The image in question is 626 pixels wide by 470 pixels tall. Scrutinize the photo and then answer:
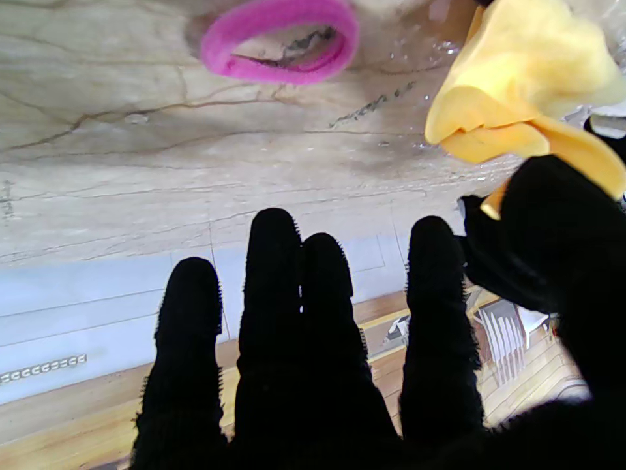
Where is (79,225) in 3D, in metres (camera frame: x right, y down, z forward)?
(-0.159, -0.007, 0.255)

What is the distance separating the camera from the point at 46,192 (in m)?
0.19

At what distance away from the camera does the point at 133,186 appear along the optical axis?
0.666ft

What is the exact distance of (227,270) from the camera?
46.9 centimetres

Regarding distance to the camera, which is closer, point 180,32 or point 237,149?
point 180,32

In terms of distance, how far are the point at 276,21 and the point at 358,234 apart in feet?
1.51

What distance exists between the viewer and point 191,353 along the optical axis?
103 millimetres

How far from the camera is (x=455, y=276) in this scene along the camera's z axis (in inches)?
4.16

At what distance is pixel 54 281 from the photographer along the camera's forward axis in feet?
1.20

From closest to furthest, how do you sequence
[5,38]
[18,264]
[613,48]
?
[5,38] → [613,48] → [18,264]

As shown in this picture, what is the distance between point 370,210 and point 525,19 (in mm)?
295

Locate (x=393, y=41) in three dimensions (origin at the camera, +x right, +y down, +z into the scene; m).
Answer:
(0.027, -0.064, 0.116)

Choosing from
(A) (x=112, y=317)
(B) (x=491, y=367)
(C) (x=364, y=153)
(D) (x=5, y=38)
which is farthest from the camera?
(B) (x=491, y=367)

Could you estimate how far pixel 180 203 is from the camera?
24.6 cm

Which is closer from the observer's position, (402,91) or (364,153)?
(402,91)

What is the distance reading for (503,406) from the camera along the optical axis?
2.180 feet

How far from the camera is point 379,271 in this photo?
0.62m

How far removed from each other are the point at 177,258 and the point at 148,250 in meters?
0.06

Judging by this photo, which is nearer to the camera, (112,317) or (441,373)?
(441,373)

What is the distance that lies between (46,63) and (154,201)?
0.14m

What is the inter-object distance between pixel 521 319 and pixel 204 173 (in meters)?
0.84

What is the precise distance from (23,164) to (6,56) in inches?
2.90

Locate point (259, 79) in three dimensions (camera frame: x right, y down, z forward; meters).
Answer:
(-0.017, -0.051, 0.118)
